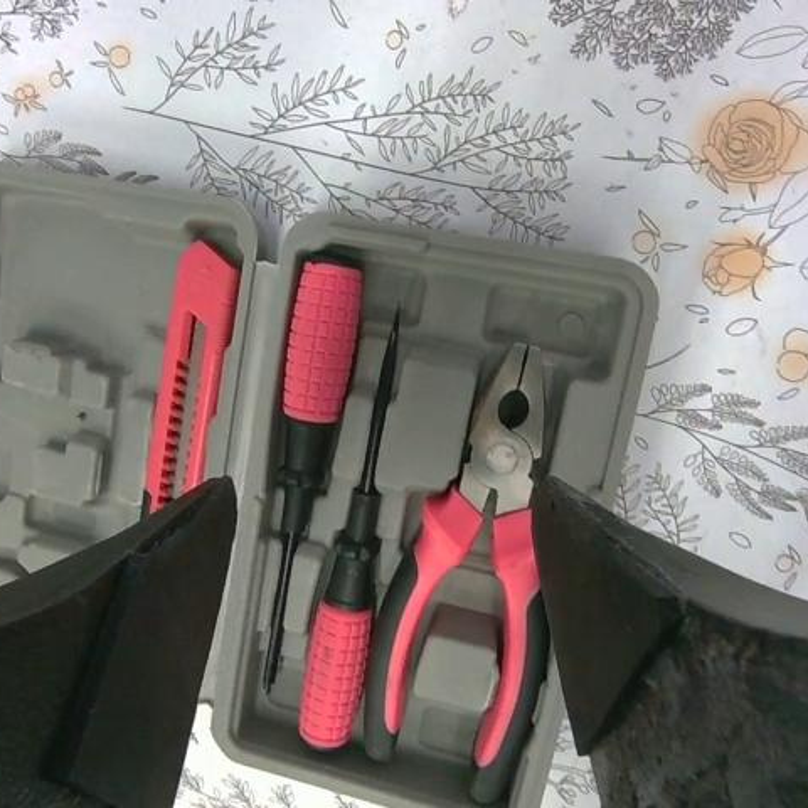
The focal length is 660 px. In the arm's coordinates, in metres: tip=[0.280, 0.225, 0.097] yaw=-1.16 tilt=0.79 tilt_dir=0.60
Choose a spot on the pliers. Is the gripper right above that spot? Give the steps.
Pliers: at (504, 450)
Spot straight below the gripper: (427, 444)
Offset right in the picture ≈ 0.026 m
Offset up in the picture ≈ 0.000 m
Picture right, in the arm's axes = (cos(yaw), sin(yaw)) = (cos(-1.16), sin(-1.16)) = (0.399, -0.917)
Picture up, in the arm's axes = (-sin(yaw), cos(yaw)) = (0.917, 0.399)
Move = offset right · picture right + offset up · picture up = 0.026 · (0.399, -0.917) + 0.000 · (0.917, 0.399) = (0.010, -0.024) m
Target = tip + move = (0.280, 0.225) + (0.010, -0.024) = (0.290, 0.201) m
Distance to move = √(0.010² + (-0.024)²) = 0.026 m
Lined up (within 0.02 m)? 0.026 ≥ 0.02, so no
